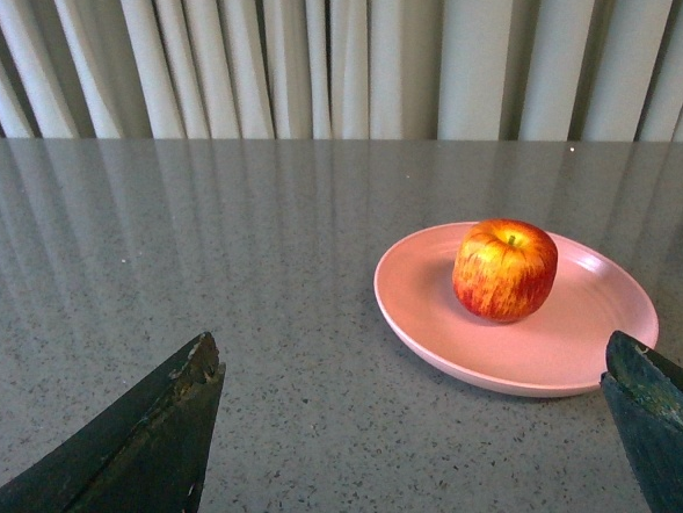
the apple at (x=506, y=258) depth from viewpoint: 12 in
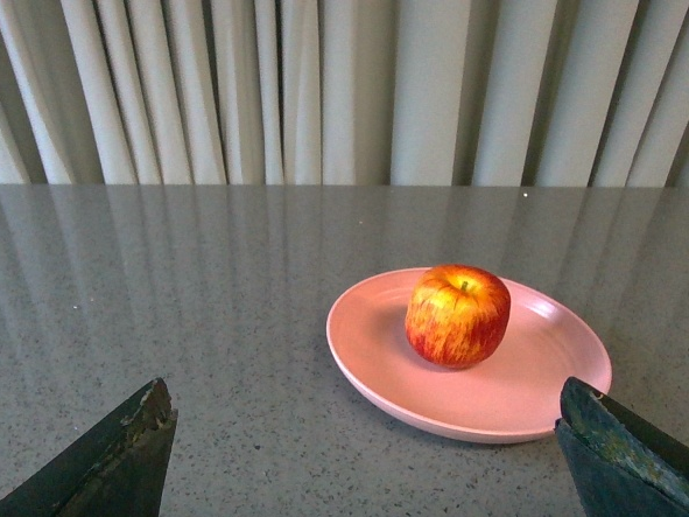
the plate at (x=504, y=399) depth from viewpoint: 12 in
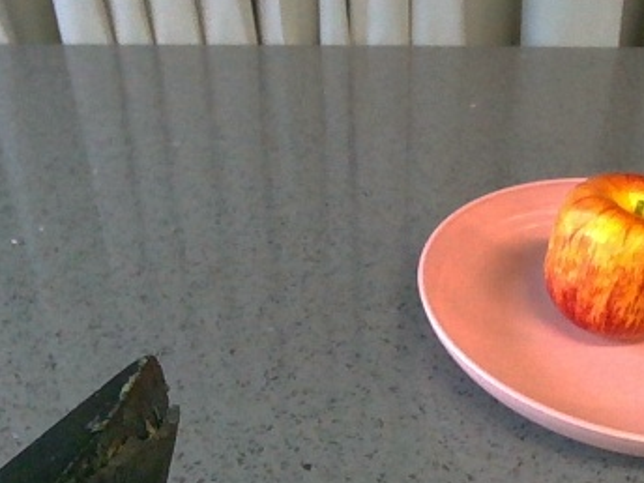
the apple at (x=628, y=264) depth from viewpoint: 12 in
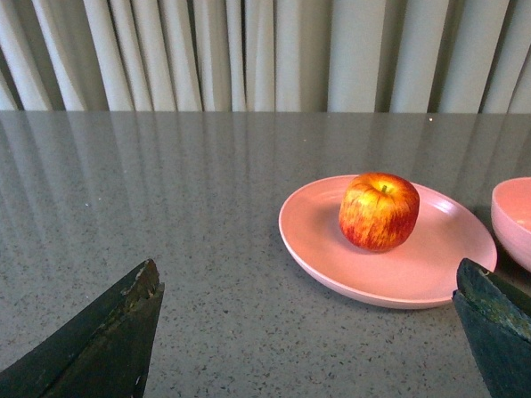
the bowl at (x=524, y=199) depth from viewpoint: 14 in
